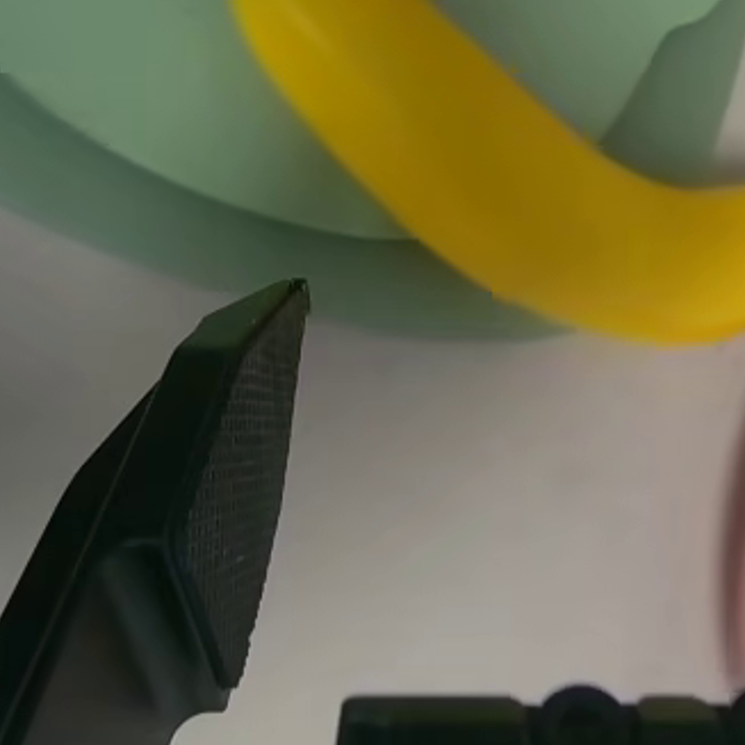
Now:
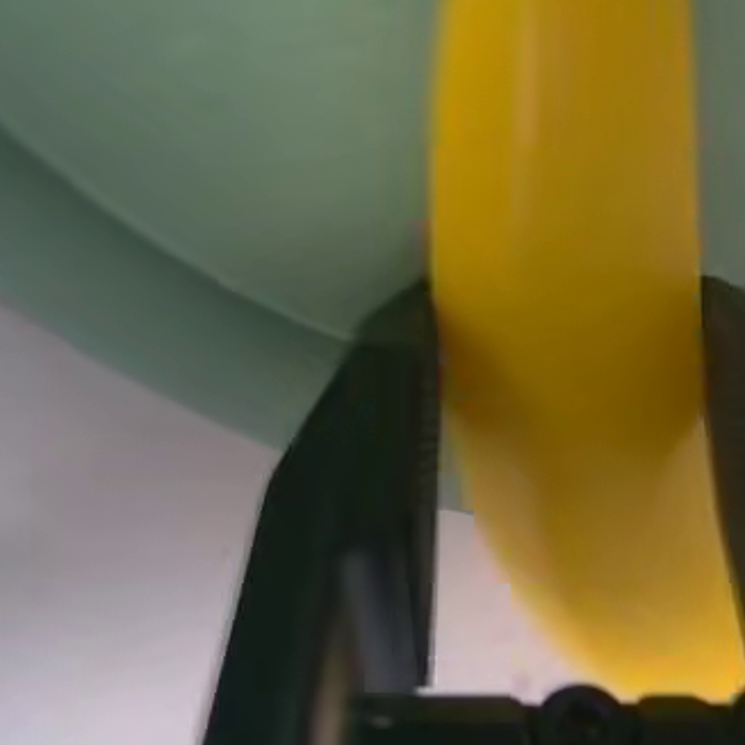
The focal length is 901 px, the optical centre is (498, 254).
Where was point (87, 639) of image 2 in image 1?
hidden
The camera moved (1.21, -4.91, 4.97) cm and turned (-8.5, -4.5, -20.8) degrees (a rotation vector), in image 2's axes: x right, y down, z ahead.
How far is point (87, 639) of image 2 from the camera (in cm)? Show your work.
In image 1: hidden, so can't triangulate
Depth: about 14.4 cm
